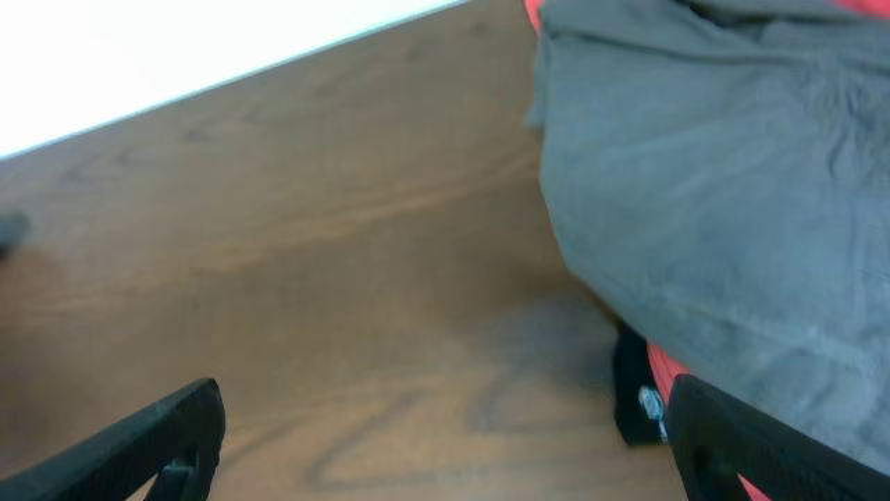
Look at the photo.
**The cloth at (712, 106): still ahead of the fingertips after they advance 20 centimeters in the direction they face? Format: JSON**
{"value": true}

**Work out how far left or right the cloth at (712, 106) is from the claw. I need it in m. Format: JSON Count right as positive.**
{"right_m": 0.237}

